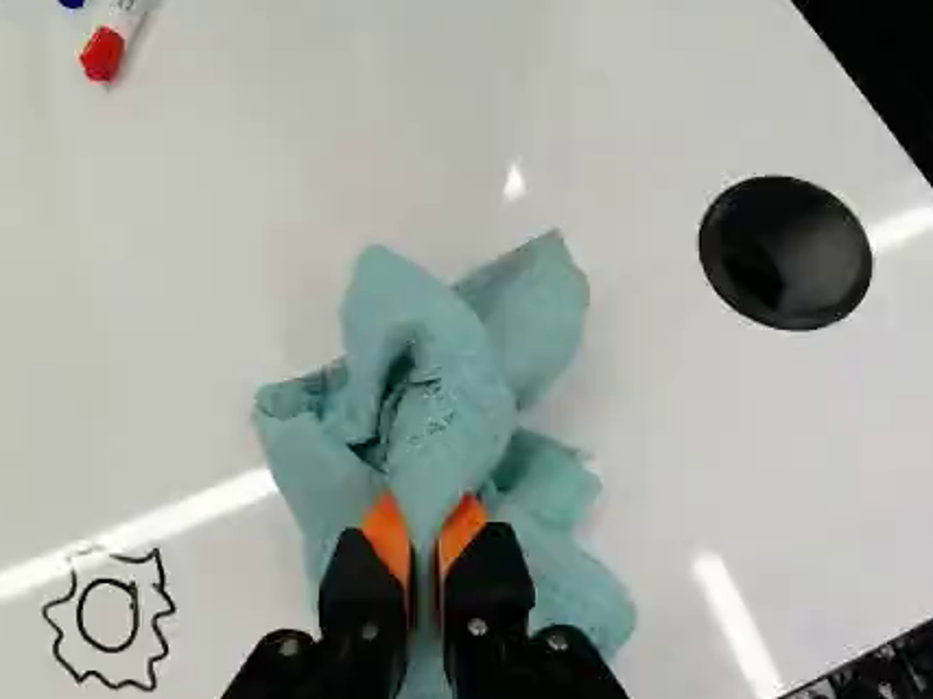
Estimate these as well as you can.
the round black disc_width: 91 mm
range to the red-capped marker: 311 mm
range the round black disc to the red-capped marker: 406 mm
